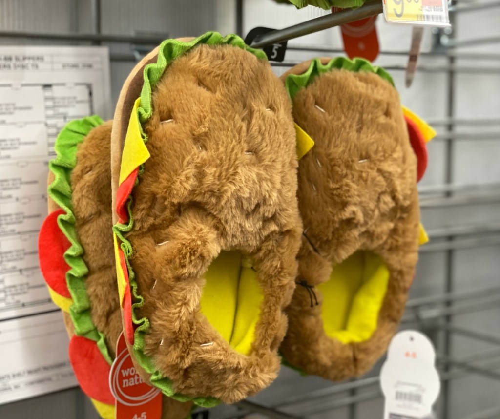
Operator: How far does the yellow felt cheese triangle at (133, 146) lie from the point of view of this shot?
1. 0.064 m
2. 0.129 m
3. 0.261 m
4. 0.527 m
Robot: 4
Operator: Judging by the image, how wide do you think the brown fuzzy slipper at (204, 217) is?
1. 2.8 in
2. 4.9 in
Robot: 2
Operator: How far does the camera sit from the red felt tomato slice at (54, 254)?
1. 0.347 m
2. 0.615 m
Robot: 2
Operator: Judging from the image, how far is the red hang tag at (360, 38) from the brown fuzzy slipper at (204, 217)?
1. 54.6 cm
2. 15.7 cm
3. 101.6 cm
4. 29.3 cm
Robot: 4
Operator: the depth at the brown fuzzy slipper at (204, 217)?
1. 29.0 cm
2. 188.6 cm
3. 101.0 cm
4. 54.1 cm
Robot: 4
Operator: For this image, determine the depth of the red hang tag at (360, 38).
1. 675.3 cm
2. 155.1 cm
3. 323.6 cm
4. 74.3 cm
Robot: 4
